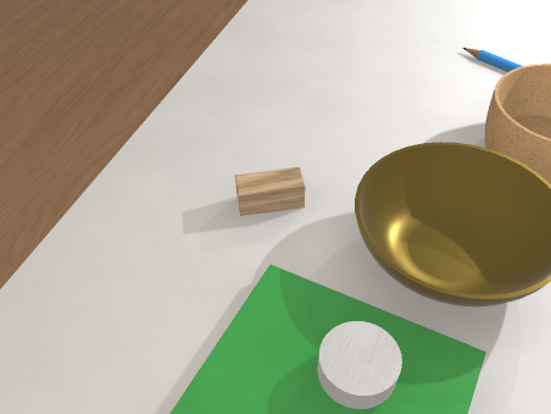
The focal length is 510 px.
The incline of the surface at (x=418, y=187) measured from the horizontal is 46 deg.
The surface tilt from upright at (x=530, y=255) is 43 deg.
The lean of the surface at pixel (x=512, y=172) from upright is 17 deg.
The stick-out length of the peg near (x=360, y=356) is 18 millimetres.
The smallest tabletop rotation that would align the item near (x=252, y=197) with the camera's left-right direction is 9 deg.
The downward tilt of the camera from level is 46 deg.
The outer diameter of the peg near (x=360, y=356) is 46 millimetres.
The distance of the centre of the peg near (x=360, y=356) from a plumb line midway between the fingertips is 108 millimetres.
